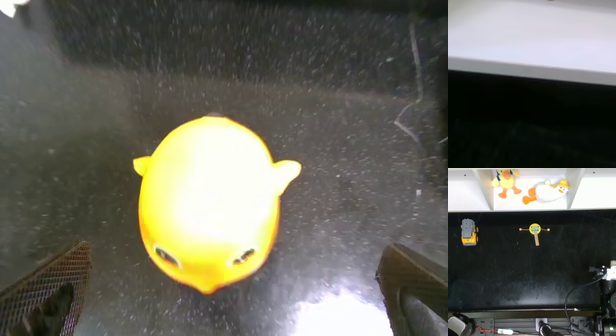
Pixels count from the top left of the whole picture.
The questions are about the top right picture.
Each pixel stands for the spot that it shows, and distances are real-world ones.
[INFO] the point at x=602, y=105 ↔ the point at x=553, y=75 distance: 14.4 centimetres.
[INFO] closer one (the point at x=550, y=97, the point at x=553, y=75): The point at x=553, y=75.
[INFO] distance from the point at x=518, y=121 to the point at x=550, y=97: 5.9 centimetres.
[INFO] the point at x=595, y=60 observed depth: 32.1 centimetres.
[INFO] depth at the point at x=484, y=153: 35.6 centimetres.
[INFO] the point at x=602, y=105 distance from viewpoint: 43.3 centimetres.
